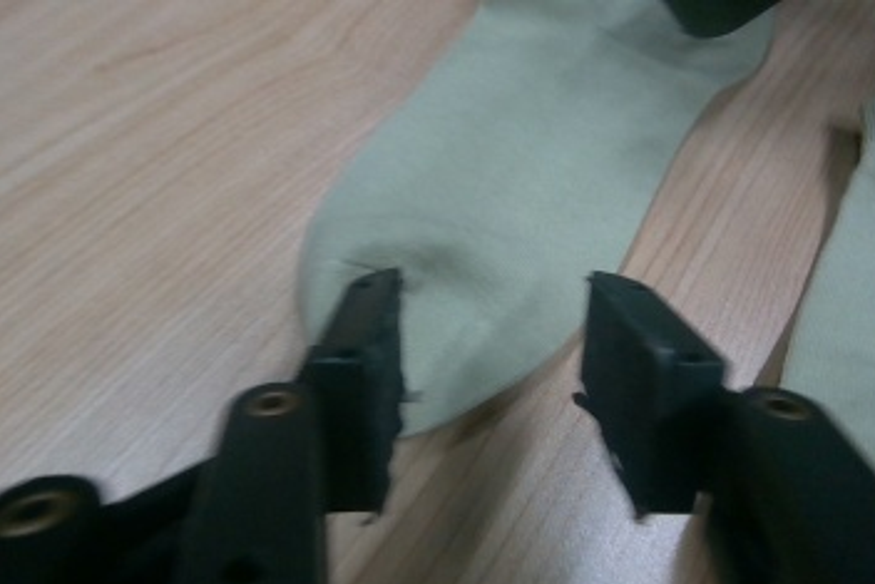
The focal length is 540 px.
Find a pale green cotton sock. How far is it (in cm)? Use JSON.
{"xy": [490, 197], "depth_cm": 15.0}
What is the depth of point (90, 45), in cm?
16.4
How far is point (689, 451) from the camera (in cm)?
7.6
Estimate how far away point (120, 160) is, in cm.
14.7
